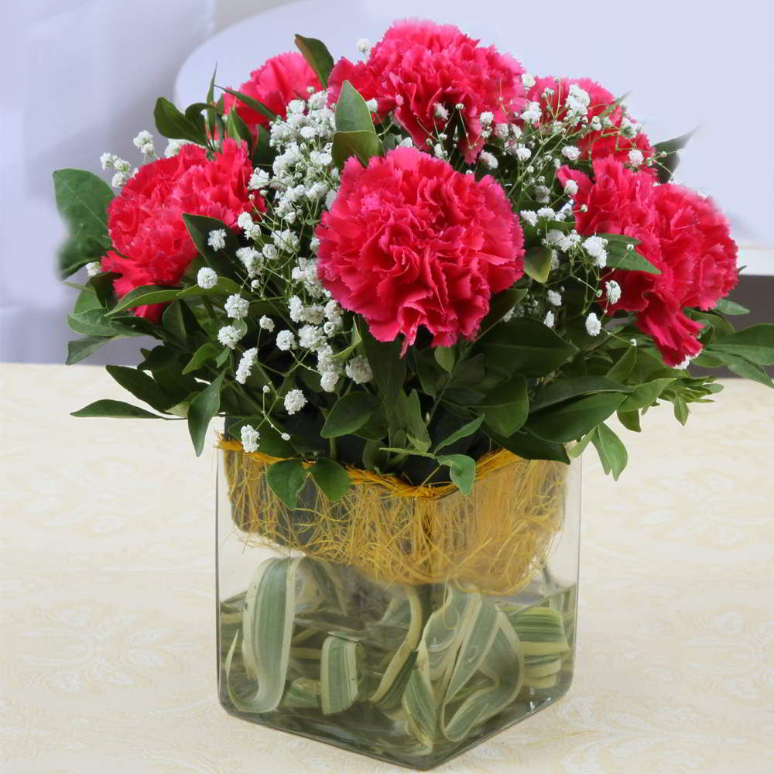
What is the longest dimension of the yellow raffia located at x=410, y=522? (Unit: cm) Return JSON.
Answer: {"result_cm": 12.1}
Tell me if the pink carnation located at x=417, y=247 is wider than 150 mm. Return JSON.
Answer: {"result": false}
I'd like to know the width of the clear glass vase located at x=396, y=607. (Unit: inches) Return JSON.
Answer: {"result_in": 4.3}
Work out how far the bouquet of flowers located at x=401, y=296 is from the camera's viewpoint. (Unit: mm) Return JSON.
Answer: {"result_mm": 613}
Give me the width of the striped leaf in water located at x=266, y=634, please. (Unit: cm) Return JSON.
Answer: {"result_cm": 1.8}
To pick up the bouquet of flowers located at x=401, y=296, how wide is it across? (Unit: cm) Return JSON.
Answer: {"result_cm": 22.9}
